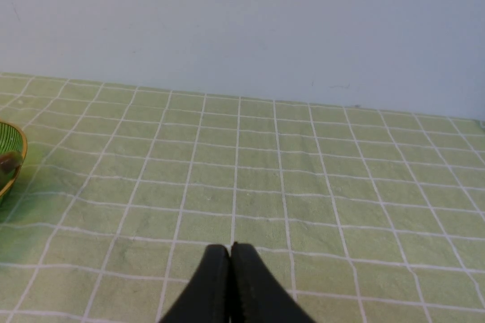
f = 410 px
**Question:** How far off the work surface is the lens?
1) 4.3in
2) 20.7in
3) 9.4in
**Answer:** 3

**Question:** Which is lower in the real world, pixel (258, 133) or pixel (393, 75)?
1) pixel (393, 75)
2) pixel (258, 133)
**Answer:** 2

